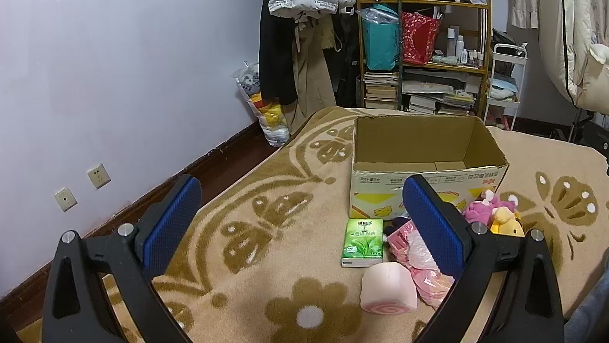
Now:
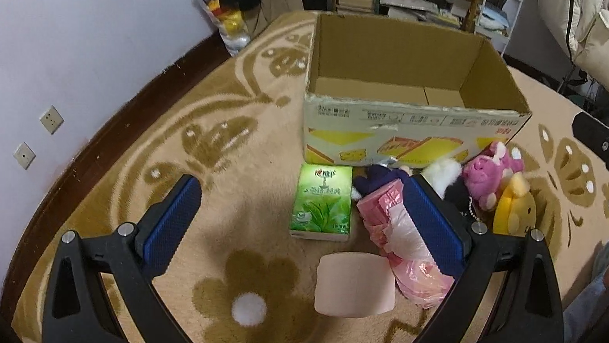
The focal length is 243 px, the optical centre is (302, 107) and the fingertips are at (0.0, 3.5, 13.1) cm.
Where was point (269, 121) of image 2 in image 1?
[322, 194]
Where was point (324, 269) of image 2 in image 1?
[366, 277]
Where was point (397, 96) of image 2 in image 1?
[413, 168]
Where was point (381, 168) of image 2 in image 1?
[402, 219]
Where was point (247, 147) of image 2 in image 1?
[307, 211]
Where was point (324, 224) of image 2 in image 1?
[365, 253]
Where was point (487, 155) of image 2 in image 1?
[478, 200]
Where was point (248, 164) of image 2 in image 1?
[309, 222]
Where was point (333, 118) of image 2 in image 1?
[369, 184]
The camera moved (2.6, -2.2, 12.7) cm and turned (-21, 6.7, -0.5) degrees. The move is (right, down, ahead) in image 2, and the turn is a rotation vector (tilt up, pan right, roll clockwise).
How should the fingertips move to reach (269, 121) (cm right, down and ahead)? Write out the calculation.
In image 1: (322, 194)
Lens distortion: small
Corrected for the turn = (322, 194) rotated by (21, -6.7, 0.5) degrees = (293, 101)
Shift in x = 293 − 269 = 24 px
Pixels from centre = 293 − 302 = -9 px
Depth = (focal length × move right − pixels from centre × move ahead) / shift = (243 × 2.6 − (-9) × 12.7) / 24 = (631.8 − (-114.3)) / 24 = 746.1 / 24 = 31.1 cm
Right of the camera = (x − centre x) × depth / focal length = (269 − 302) × 31.1 / 243 = -4.2 cm
Down from the camera = (y − centre y) × depth / focal length = (121 − 107) × 31.1 / 243 = 1.8 cm
Offset = (right, down, depth) − fingertips = (-4.2, 1.8, 31.1) − (0.0, 3.5, 13.1) = (-4.2, -1.7, 18.0) cm
If I closed now, would that point be between the fingertips? no
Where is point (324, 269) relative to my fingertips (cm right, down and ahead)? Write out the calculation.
In image 1: (366, 277)
Lens distortion: too large to triangulate
Depth by eye ≈ 15.3 cm
Right of the camera ≈ 1.7 cm
Down from the camera ≈ 12.3 cm
Offset = (right, down, depth) − fingertips = (1.7, 12.3, 15.3) − (0.0, 3.5, 13.1) = (1.7, 8.8, 2.2) cm
If I closed now, would that point be between the fingertips? no
